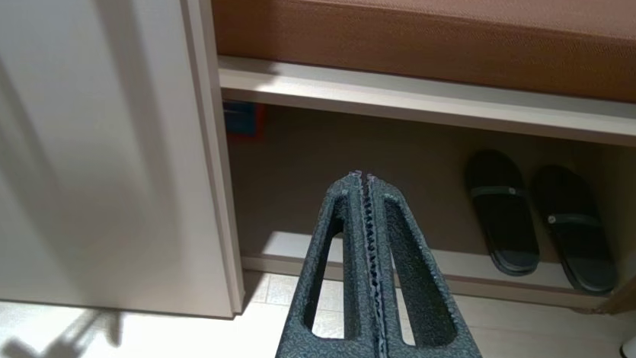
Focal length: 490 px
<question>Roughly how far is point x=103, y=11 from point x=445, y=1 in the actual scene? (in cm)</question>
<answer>I get 35.8 cm.</answer>
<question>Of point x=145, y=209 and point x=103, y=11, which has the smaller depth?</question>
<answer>Closer: point x=103, y=11</answer>
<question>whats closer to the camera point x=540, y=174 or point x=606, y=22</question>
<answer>Point x=606, y=22, by the look of it.</answer>
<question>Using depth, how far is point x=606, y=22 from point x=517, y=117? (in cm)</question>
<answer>Approximately 13.7 cm.</answer>
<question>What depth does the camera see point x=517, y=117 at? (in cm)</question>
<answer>Estimated at 58.4 cm.</answer>
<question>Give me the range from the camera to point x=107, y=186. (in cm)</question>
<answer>I'd estimate 58.6 cm.</answer>
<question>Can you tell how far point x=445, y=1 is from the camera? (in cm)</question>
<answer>Point x=445, y=1 sits about 56.4 cm away.</answer>
